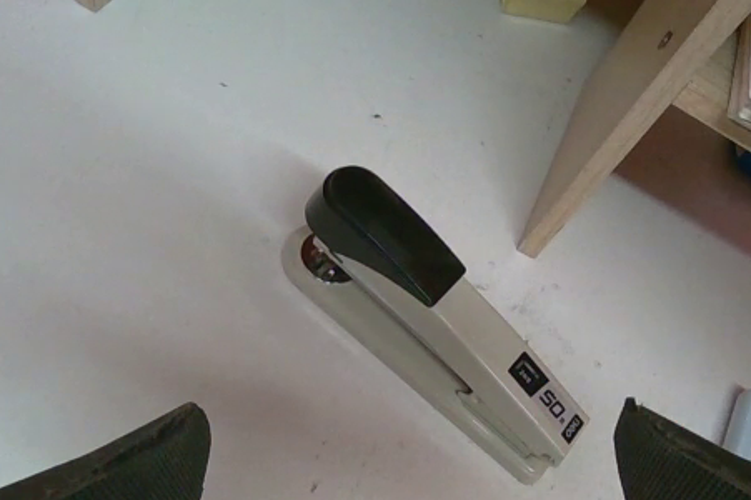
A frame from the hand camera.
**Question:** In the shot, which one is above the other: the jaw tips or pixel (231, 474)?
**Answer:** the jaw tips

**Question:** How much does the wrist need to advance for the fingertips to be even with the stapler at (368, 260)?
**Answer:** 4.0 in

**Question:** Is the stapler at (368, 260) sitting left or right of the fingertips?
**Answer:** left

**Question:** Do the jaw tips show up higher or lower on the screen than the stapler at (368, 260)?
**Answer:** lower

